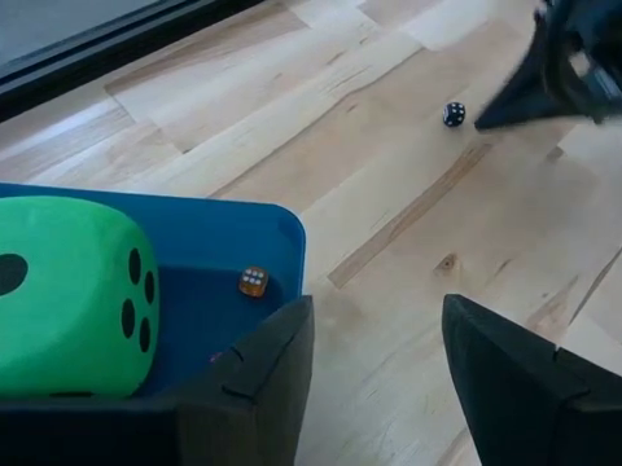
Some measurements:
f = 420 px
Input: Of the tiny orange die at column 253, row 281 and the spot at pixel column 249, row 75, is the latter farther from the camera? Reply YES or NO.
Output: YES
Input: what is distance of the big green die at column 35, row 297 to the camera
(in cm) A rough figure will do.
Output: 17 cm
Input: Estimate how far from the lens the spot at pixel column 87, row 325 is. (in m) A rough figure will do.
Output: 0.17 m
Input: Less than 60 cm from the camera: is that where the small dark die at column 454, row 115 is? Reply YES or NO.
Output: YES
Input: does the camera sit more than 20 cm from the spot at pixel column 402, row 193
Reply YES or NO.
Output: YES
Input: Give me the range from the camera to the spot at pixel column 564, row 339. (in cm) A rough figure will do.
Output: 26 cm
